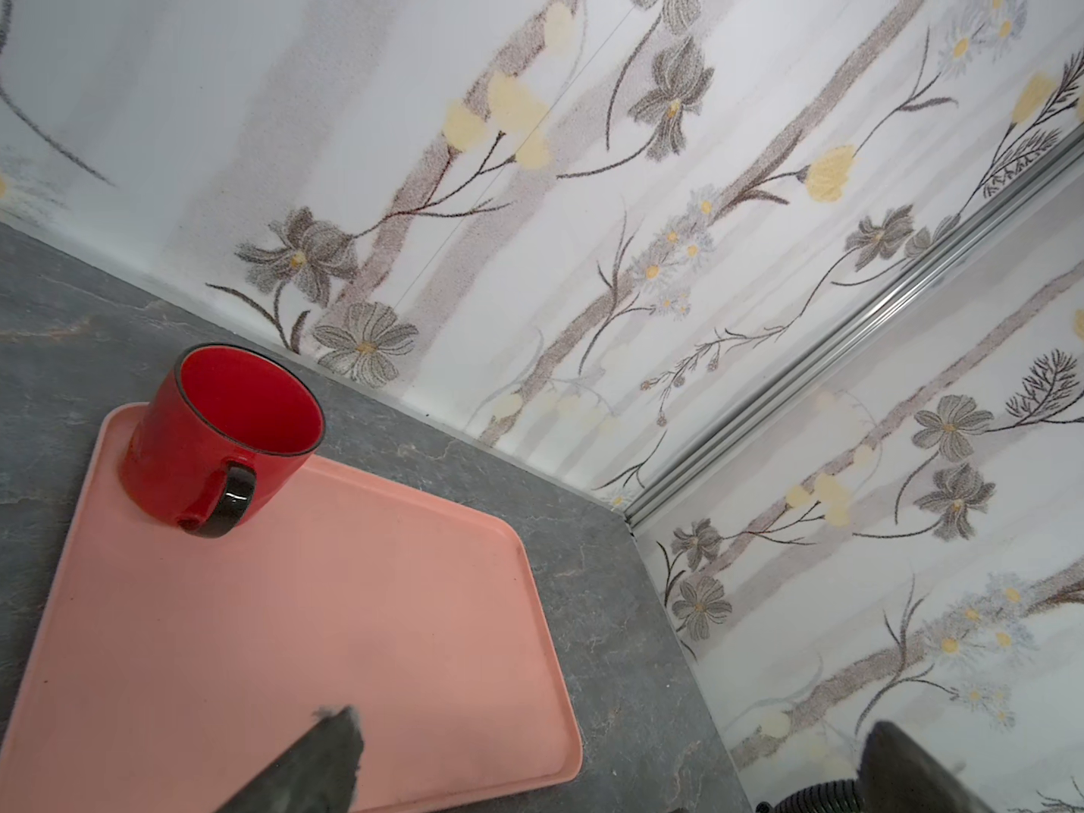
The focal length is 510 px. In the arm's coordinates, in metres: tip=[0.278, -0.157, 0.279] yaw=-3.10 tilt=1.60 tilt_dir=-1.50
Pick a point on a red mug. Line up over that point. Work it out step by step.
Red mug: pixel (239, 456)
Spot straight below the gripper: below the picture
Gap right in the picture ≈ -0.113 m
Gap up in the picture ≈ 0.208 m
Picture right, in the arm's axes = (cos(yaw), sin(yaw)) = (cos(-3.10), sin(-3.10)) = (-0.999, -0.042)
Picture up, in the arm's axes = (-sin(yaw), cos(yaw)) = (0.042, -0.999)
Move = gap right × picture right + gap up × picture up = -0.113 × (-0.999, -0.042) + 0.208 × (0.042, -0.999) = (0.122, -0.203) m
New position = tip + move = (0.278, -0.157) + (0.122, -0.203) = (0.400, -0.360) m
Distance to move = √(0.122² + (-0.203)²) = 0.237 m
Already lined up (within 0.02 m)? 0.237 ≥ 0.02, so no
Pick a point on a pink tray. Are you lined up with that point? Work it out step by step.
Pink tray: pixel (365, 598)
Spot straight below the gripper: below the picture
Gap right in the picture ≈ 0.007 m
Gap up in the picture ≈ 0.260 m
Picture right, in the arm's axes = (cos(yaw), sin(yaw)) = (cos(-3.10), sin(-3.10)) = (-0.999, -0.042)
Picture up, in the arm's axes = (-sin(yaw), cos(yaw)) = (0.042, -0.999)
Move = gap right × picture right + gap up × picture up = 0.007 × (-0.999, -0.042) + 0.260 × (0.042, -0.999) = (0.004, -0.260) m
New position = tip + move = (0.278, -0.157) + (0.004, -0.260) = (0.282, -0.417) m
Distance to move = √(0.004² + (-0.260)²) = 0.260 m
Lined up (within 0.02 m)? 0.260 ≥ 0.02, so no
